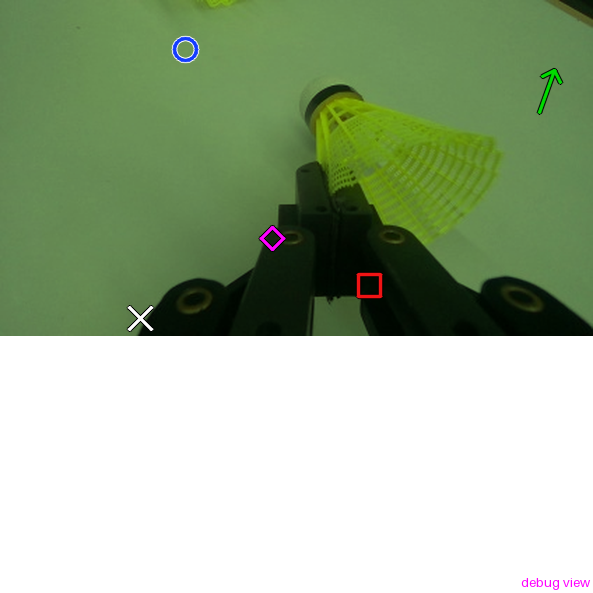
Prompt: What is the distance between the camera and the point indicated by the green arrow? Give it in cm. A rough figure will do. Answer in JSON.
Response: {"result_cm": 25}

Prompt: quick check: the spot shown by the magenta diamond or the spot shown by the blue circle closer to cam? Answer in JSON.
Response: {"result": "spot shown by the magenta diamond"}

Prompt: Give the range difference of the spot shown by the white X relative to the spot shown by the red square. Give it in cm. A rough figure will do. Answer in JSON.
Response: {"result_cm": 3}

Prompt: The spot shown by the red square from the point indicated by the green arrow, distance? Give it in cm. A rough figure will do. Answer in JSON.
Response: {"result_cm": 29}

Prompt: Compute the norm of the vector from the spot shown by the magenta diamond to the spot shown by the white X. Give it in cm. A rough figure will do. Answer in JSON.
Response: {"result_cm": 7}

